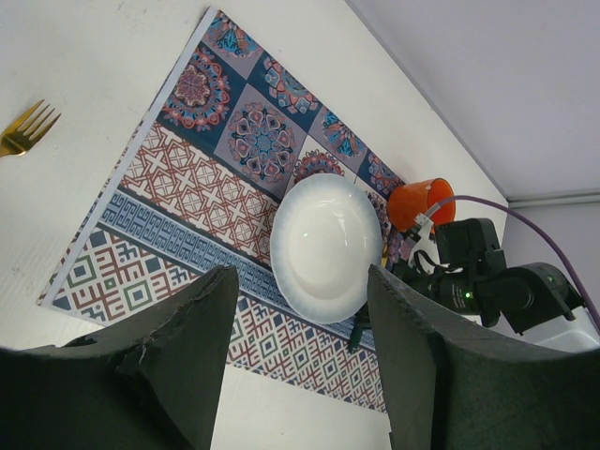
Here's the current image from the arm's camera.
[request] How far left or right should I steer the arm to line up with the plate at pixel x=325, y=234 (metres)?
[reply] Right 0.034 m.
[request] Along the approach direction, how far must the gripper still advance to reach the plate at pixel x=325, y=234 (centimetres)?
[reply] 26.2 cm.
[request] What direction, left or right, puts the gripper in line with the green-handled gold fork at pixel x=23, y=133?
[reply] Left.
